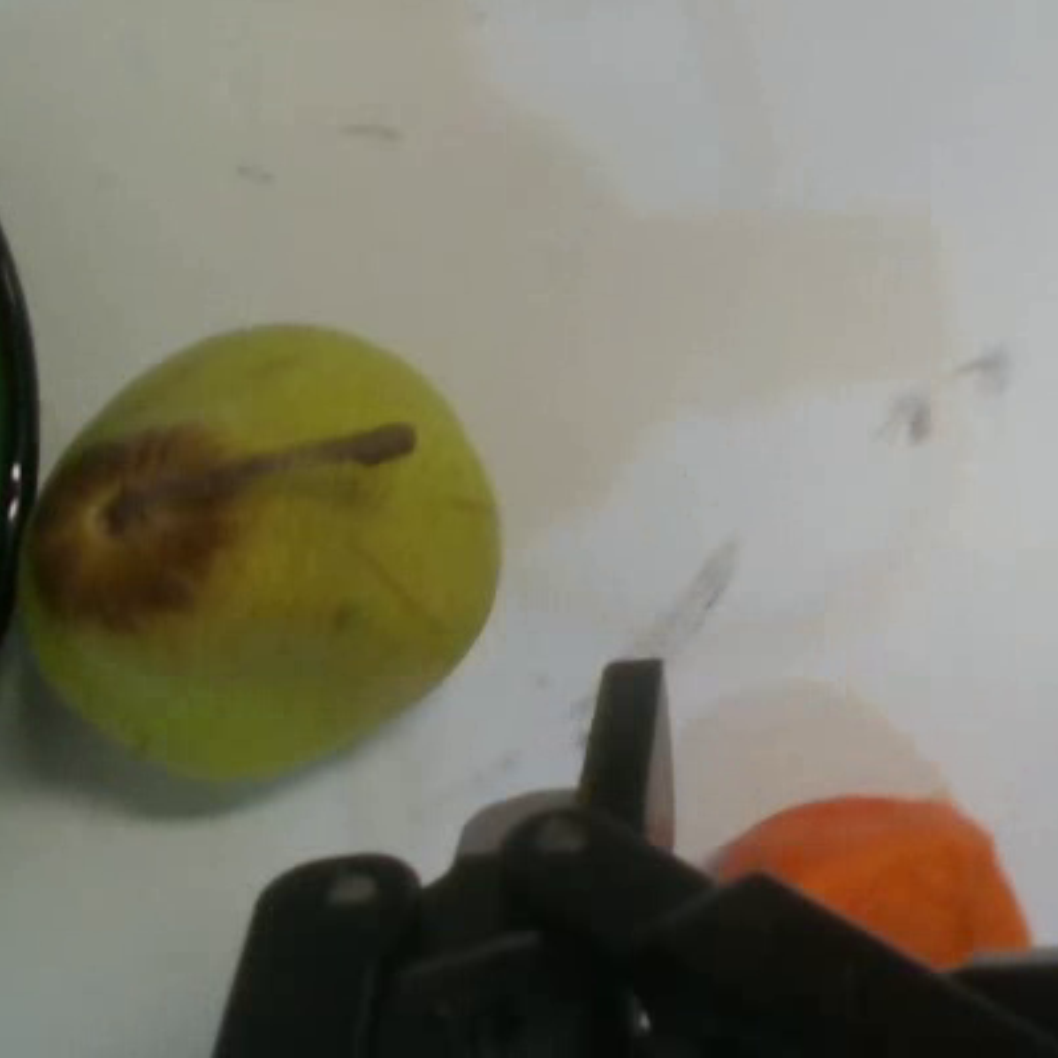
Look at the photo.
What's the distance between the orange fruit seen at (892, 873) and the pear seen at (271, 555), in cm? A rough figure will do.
About 11 centimeters, straight-line.
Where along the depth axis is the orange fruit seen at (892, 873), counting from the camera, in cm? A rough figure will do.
Looks like 27 centimeters.
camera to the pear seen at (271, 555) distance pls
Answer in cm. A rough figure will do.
Roughly 24 centimeters.
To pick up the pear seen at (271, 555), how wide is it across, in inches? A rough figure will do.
Probably around 3 inches.
